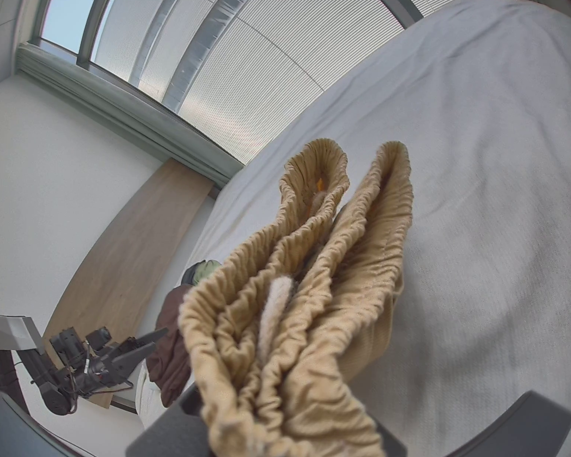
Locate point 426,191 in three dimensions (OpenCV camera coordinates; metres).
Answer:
(0.153, -0.042, 0.184)

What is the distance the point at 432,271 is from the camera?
14.1cm

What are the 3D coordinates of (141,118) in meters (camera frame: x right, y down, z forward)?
(-0.924, -0.751, 0.964)

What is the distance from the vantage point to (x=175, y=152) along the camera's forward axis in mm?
1169

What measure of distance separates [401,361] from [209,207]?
4.473 ft

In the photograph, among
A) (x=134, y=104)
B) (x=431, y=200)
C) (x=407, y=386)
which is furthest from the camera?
(x=134, y=104)

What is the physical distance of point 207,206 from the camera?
1.293 metres

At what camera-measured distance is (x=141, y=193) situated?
0.972 m

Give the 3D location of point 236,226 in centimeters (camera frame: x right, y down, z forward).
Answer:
(-16.2, -0.7, 62.0)

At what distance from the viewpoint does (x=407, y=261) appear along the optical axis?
0.538 ft

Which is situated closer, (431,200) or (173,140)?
(431,200)

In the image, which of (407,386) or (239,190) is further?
(239,190)

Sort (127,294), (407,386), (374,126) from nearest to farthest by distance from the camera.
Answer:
(407,386)
(374,126)
(127,294)

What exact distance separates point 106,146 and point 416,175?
1673 mm

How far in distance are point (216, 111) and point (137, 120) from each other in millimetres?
548

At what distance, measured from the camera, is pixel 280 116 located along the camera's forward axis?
3.672ft

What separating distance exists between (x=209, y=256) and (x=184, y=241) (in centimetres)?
49.5

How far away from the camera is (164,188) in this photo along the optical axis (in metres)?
1.096

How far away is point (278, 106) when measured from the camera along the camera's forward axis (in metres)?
1.075

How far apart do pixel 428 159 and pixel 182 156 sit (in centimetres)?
140.2

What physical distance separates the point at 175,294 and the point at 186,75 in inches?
50.45

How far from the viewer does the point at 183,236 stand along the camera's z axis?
1051 mm

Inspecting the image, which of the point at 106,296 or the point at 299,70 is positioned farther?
the point at 299,70
